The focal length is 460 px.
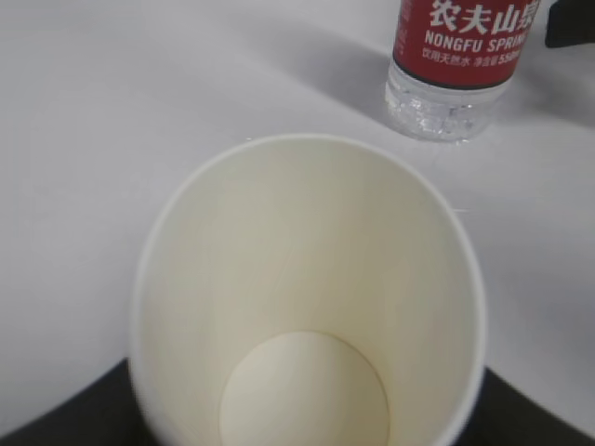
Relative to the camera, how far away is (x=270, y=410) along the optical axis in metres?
0.147

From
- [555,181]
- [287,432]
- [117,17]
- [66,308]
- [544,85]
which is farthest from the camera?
[117,17]

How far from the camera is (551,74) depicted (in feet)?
0.967

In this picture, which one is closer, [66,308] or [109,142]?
[66,308]

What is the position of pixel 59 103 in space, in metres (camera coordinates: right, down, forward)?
(-0.142, -0.062, 0.275)

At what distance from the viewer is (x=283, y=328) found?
0.522ft

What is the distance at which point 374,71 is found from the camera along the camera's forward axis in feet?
0.984

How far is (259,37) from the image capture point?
1.087 feet

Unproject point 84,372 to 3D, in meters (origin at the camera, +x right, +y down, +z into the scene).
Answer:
(-0.074, 0.057, 0.161)

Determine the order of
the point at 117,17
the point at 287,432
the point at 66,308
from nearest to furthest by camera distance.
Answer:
1. the point at 287,432
2. the point at 66,308
3. the point at 117,17

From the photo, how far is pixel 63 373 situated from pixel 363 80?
22.8 centimetres

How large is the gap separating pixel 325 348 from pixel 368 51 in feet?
0.745

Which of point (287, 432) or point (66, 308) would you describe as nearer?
point (287, 432)

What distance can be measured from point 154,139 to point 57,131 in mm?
56

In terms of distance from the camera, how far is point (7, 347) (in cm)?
16.7

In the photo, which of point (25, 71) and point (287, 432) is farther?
point (25, 71)

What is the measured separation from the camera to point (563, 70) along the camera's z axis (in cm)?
29.8

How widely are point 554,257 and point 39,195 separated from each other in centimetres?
23.5

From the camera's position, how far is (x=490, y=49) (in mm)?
212

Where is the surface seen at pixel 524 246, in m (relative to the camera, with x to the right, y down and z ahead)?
(0.098, 0.017, 0.198)

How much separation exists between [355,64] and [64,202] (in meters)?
0.197

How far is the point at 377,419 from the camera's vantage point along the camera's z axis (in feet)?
0.475

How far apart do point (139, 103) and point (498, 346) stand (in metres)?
0.228
